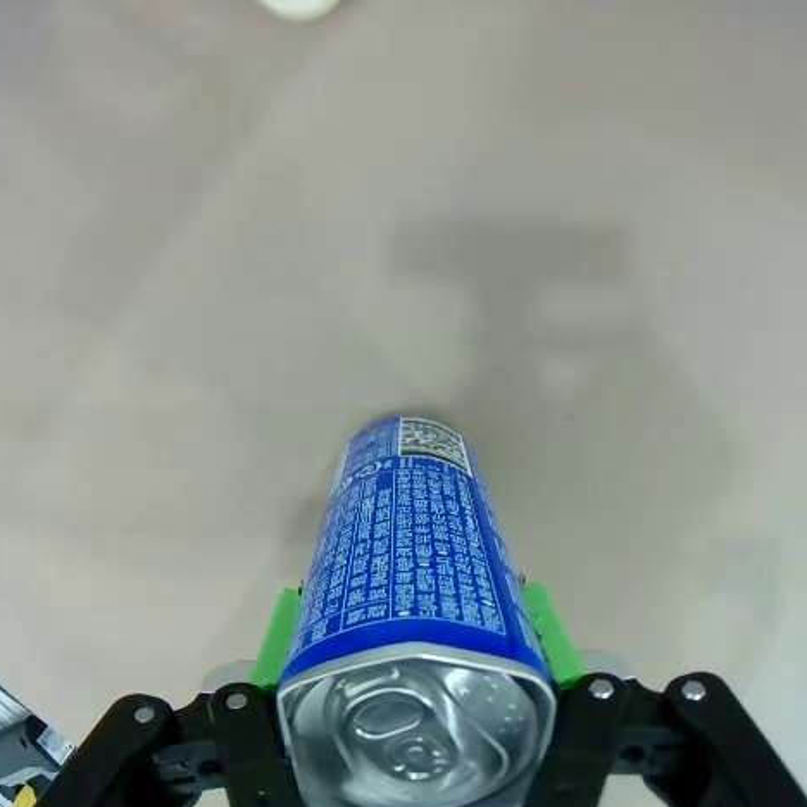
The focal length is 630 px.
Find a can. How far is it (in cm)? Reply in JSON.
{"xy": [416, 699], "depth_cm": 8.8}
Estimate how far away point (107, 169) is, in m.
0.203
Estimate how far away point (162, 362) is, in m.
0.218
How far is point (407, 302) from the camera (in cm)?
20.7
